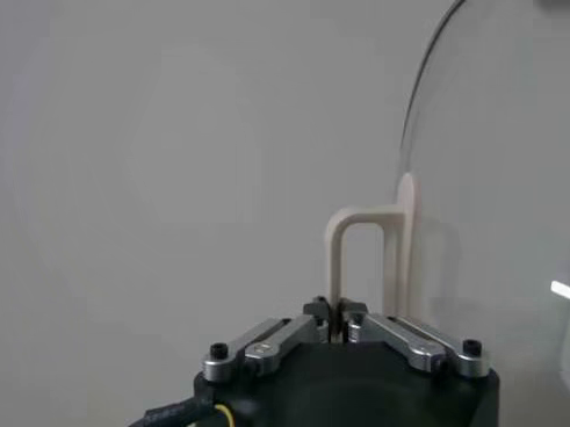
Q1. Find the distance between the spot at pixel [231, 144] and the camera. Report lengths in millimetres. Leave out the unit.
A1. 582

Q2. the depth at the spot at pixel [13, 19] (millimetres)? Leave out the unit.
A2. 610

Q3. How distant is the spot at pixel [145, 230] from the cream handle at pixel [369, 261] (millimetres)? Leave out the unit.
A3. 350

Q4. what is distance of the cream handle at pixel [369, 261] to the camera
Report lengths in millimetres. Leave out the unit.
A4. 555

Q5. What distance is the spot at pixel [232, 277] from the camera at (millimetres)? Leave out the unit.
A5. 598

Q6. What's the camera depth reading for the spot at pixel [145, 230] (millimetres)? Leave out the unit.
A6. 612

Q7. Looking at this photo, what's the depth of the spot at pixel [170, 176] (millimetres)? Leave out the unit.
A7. 600

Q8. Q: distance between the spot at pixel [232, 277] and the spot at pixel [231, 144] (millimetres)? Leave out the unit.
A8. 204

